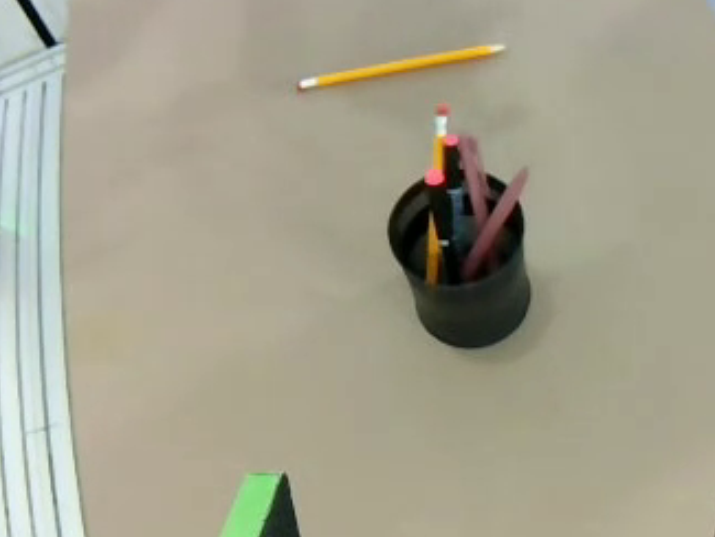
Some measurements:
Please report the distance between the lens and point (271, 311). Use a full sentence.
Answer: Point (271, 311) appears at a camera distance of 590 mm.
What's the range from the camera to point (537, 12)? Use a full sentence.
Answer: From the viewpoint of this photo, point (537, 12) is 670 mm away.
What distance is point (357, 474) from the camera at? Use a full sentence.
Answer: The distance between the lens and point (357, 474) is 520 mm.
What's the z-distance of point (128, 379) from the camera? Use a full sentence.
Answer: The scene depth at point (128, 379) is 593 mm.
Please determine how far apart point (599, 73) and point (480, 280) are. Use a full sentence.
Answer: The 3D distance between point (599, 73) and point (480, 280) comes to 261 mm.
How far is point (480, 280) from where the picture was taken? Use a full sentence.
Answer: Measured from the camera, point (480, 280) is 468 mm away.
does point (544, 375) sit closer to the lens than point (599, 73) does
Answer: Yes
